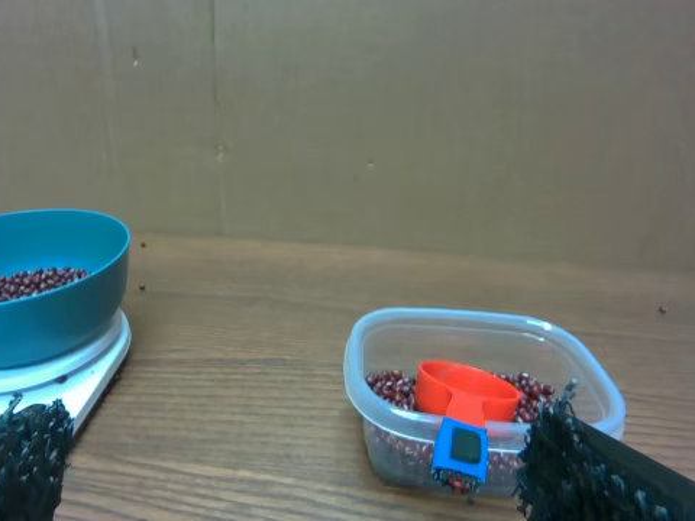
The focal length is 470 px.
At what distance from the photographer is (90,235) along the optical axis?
0.400 metres

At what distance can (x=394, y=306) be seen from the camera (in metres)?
0.498

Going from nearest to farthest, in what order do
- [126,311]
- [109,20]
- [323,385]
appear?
[323,385], [126,311], [109,20]

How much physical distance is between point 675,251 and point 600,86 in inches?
9.41

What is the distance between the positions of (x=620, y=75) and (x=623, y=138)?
0.070m

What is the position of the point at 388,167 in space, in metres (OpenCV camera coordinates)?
(0.049, -0.115, 0.583)

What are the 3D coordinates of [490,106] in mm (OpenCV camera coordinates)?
(161, -177, 552)

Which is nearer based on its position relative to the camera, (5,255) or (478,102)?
(5,255)

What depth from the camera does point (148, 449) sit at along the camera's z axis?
30.3 centimetres

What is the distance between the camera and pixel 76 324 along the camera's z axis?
309 mm

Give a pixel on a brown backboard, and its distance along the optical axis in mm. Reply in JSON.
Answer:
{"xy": [423, 116], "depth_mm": 557}

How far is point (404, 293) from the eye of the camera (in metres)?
0.526

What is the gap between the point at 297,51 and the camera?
52.7 centimetres

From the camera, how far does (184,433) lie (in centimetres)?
31.9

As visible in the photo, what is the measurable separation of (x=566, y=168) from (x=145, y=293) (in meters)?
0.506

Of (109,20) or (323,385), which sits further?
(109,20)

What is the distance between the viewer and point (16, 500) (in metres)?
0.075

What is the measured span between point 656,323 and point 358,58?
0.420 metres
